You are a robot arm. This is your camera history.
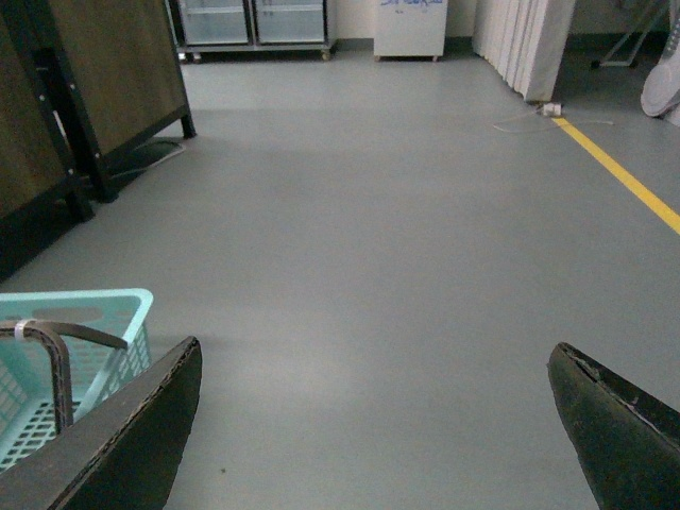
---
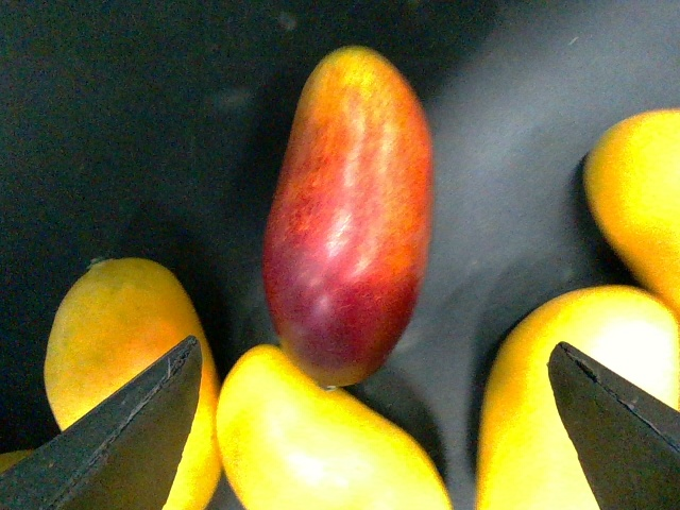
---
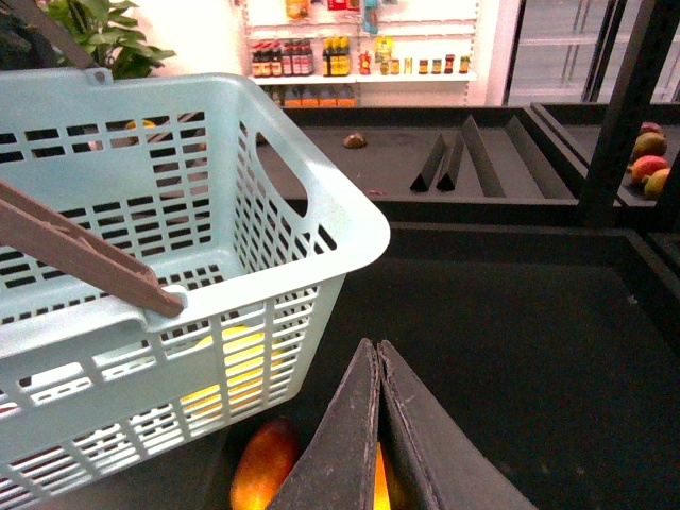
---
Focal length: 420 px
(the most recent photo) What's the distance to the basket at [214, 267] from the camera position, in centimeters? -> That's 46.3 centimeters.
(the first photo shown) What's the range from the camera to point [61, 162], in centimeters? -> Approximately 113.9 centimeters.
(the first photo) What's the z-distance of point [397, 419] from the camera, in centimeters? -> It's about 68.3 centimeters away.
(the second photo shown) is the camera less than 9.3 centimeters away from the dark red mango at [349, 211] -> No.
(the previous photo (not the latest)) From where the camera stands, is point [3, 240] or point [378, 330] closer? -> That would be point [378, 330].
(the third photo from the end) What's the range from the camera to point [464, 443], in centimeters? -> Looks like 64.5 centimeters.
